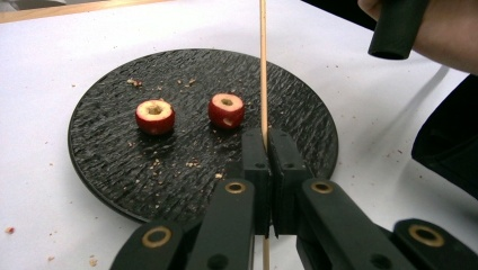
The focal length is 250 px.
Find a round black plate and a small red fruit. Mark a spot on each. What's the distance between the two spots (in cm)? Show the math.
Round black plate: pixel (150, 174), depth ≈ 16.3 cm
Small red fruit: pixel (155, 111), depth ≈ 19.5 cm
Offset in the image plane ≈ 4.6 cm
Depth offset = 19.5 - 16.3 = 3.2 cm
Total distance = sqrt(offset in the image plane^2 + depth offset^2) = sqrt(4.6^2 + 3.2^2) = 5.6 cm
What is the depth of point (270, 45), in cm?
35.5
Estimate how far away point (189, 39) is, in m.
0.34
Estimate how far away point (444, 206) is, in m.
0.19
